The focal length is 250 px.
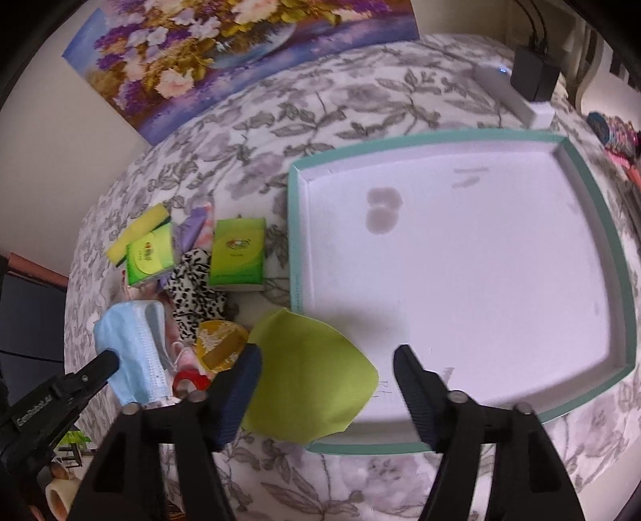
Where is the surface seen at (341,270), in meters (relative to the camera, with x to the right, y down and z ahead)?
(0.012, -0.009, 0.189)

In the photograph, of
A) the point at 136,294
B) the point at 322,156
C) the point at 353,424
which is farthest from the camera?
the point at 136,294

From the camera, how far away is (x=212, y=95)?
1.068 feet

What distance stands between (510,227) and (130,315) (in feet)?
0.989

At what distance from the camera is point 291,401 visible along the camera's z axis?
5.06 inches

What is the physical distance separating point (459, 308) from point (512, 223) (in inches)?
3.42

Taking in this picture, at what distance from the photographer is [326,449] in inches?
5.41

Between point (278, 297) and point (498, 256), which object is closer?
point (498, 256)

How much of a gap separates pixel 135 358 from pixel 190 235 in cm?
13.3

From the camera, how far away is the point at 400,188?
18.9 centimetres

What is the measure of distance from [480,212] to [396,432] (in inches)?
7.10

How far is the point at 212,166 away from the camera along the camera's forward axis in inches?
11.09

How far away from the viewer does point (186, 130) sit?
0.351 metres

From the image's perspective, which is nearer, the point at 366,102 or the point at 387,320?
the point at 387,320

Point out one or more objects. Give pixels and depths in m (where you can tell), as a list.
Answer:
- black-and-white spotted cloth (193, 288): 0.187 m
- lime-green cloth (309, 372): 0.129 m
- teal-rimmed white tray (616, 256)

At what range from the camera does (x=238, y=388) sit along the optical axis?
0.081m

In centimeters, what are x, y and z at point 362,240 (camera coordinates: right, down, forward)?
(3.0, -3.3, 18.9)

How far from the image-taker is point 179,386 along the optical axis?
8.02 inches
